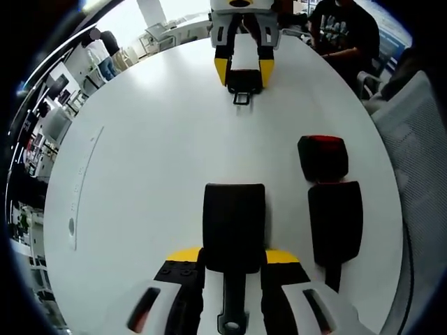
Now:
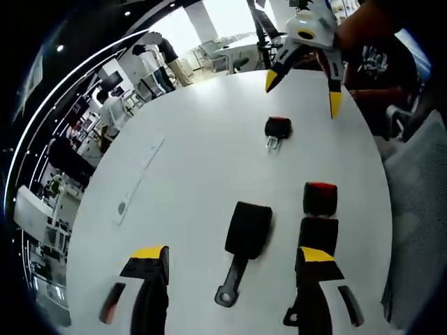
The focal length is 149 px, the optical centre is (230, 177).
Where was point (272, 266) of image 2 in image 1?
hidden
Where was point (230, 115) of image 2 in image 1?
[178, 80]
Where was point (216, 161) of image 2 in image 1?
[164, 134]
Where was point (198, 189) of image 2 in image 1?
[146, 178]
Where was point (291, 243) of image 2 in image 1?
[302, 229]
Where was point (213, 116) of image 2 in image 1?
[157, 86]
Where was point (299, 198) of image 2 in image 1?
[294, 164]
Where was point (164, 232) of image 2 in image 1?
[118, 250]
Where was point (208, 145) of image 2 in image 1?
[152, 118]
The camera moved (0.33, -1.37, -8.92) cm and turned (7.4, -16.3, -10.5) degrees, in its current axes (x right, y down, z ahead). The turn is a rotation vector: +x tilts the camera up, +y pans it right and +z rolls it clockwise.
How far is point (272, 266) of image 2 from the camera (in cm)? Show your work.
In image 1: hidden, so can't triangulate
Depth by eye ≈ 17.7 cm
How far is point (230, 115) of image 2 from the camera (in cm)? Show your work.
In image 1: (178, 80)
Lens distortion: too large to triangulate
Depth by eye ≈ 39.6 cm
